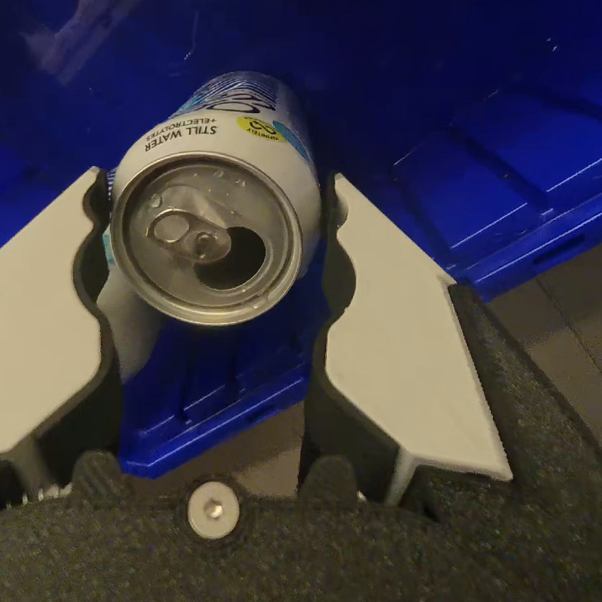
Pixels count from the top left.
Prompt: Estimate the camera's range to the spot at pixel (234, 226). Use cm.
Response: The camera is 12.3 centimeters from the spot at pixel (234, 226).

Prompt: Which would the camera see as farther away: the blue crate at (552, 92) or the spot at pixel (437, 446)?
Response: The blue crate at (552, 92), I'd say.

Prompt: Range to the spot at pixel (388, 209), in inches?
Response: The camera is 8.2 inches from the spot at pixel (388, 209).

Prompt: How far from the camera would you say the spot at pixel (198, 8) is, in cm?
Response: Approximately 18.6 centimeters.

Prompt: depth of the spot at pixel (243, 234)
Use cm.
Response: Roughly 12.5 centimeters.

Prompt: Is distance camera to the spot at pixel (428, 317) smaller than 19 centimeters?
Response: Yes.

